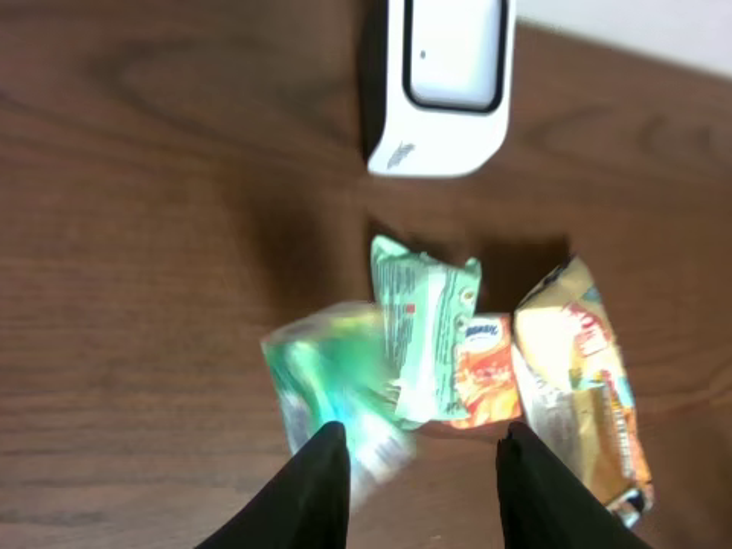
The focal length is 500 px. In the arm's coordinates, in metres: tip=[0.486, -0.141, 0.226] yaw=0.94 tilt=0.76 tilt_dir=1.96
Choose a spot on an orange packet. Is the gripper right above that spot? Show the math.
Orange packet: pixel (485, 383)
Where the gripper would land: (245, 386)
Offset right in the picture ≈ 0.148 m
Offset up in the picture ≈ 0.002 m
Picture right, in the arm's axes = (cos(yaw), sin(yaw)) = (cos(0.94), sin(0.94)) = (0.590, 0.808)
Picture up, in the arm's axes = (-sin(yaw), cos(yaw)) = (-0.808, 0.590)
Move = offset right · picture right + offset up · picture up = 0.148 · (0.590, 0.808) + 0.002 · (-0.808, 0.590) = (0.086, 0.121) m
Goal = tip + move = (0.486, -0.141) + (0.086, 0.121) = (0.572, -0.020) m
Length of the move = √(0.086² + 0.121²) = 0.148 m
Lined up (within 0.02 m)? 0.148 ≥ 0.02, so no
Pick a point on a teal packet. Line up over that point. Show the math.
Teal packet: pixel (427, 288)
Where the gripper would land: (245, 386)
Offset right in the picture ≈ 0.098 m
Offset up in the picture ≈ 0.061 m
Picture right, in the arm's axes = (cos(yaw), sin(yaw)) = (cos(0.94), sin(0.94)) = (0.590, 0.808)
Picture up, in the arm's axes = (-sin(yaw), cos(yaw)) = (-0.808, 0.590)
Move = offset right · picture right + offset up · picture up = 0.098 · (0.590, 0.808) + 0.061 · (-0.808, 0.590) = (0.009, 0.115) m
Goal = tip + move = (0.486, -0.141) + (0.009, 0.115) = (0.495, -0.026) m
Length of the move = √(0.009² + 0.115²) = 0.115 m
Lined up to begin with (within 0.02 m)? 0.115 ≥ 0.02, so no
